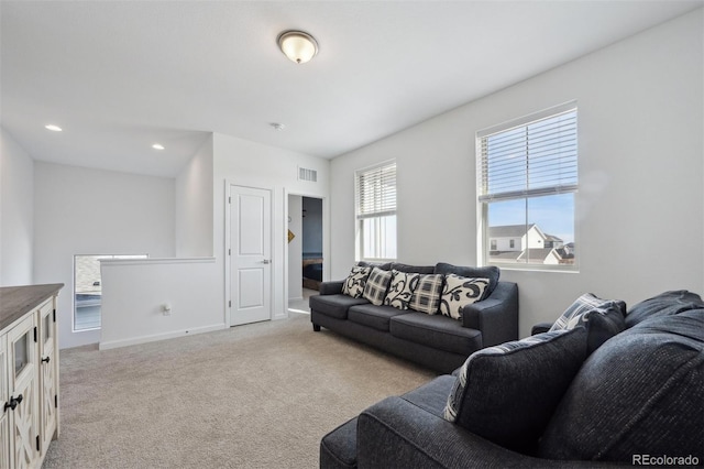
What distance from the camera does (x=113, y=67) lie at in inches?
100

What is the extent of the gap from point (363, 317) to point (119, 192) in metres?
6.02

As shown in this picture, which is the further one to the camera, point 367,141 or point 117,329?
point 367,141

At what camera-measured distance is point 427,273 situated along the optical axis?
338 cm

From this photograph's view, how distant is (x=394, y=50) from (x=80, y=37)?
7.76ft

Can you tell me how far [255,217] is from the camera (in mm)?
4441

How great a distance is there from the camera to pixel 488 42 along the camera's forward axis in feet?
7.42

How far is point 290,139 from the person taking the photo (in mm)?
4336

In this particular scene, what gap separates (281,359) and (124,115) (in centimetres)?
338

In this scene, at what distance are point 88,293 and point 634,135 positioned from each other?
8.48 m

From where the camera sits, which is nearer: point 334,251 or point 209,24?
point 209,24

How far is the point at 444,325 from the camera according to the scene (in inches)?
96.7

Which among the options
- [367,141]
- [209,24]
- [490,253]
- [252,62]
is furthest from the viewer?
[367,141]

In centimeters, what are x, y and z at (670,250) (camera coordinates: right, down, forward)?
(226, 11, 207)

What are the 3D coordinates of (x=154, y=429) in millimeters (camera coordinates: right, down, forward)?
(-1227, 1214, 1813)

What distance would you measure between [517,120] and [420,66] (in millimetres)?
1133

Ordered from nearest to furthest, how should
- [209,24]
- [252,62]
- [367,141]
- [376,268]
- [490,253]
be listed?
[209,24] → [252,62] → [490,253] → [376,268] → [367,141]

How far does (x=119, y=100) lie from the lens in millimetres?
3129

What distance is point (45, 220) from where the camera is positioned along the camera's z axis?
526cm

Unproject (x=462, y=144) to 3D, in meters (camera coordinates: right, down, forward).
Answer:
(1.26, -1.02, 3.31)

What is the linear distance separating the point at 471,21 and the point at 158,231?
6864mm

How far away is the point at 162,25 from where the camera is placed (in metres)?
2.08

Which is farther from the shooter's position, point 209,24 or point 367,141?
point 367,141
